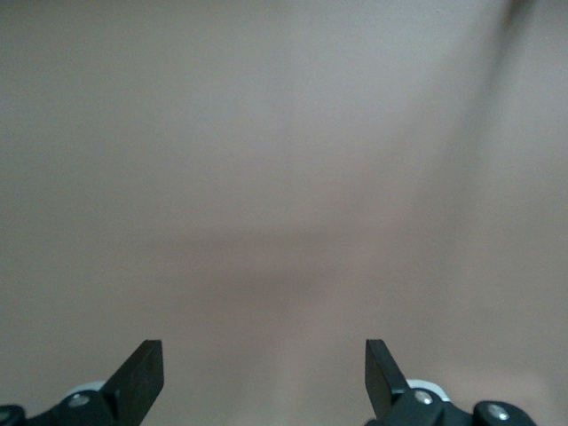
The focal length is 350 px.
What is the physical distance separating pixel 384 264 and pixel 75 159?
592mm

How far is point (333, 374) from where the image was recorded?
2.274 feet

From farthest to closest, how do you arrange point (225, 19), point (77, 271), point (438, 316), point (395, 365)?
point (438, 316), point (77, 271), point (225, 19), point (395, 365)

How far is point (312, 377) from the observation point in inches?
27.27

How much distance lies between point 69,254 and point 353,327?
1.820 feet

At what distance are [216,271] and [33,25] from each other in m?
0.510

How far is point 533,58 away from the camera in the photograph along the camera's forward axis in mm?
598

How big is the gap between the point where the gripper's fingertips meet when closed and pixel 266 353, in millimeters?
557

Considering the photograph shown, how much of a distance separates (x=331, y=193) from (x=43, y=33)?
0.552m

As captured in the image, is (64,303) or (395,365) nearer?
(395,365)

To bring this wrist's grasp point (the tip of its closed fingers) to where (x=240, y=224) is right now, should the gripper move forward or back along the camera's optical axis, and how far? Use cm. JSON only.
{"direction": "forward", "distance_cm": 46.8}

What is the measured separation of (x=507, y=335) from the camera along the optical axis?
693mm

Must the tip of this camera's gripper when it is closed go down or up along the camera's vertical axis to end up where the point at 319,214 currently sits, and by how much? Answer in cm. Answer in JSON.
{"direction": "up", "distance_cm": 6.7}

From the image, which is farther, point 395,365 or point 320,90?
point 320,90

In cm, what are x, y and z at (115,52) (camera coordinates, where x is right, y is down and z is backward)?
(-28.6, -27.5, -57.1)

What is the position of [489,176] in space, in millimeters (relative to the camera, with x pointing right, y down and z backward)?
(375, -75, -632)

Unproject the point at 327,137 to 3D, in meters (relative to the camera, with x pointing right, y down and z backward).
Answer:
(0.073, -0.141, -0.609)

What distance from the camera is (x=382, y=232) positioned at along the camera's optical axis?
64.4 cm

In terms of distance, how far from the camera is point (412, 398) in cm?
10.4

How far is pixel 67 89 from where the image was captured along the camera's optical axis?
22.80 inches

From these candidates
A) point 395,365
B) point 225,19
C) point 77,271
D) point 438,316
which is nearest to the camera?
point 395,365

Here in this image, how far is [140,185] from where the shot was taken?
613mm

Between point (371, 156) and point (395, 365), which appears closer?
point (395, 365)

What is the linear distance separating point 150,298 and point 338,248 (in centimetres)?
36.9

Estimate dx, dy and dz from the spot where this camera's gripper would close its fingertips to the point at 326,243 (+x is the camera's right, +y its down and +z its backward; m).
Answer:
(0.084, -0.012, -0.480)

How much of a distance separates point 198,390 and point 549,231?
2.485 feet

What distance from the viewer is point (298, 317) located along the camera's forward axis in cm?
66.9
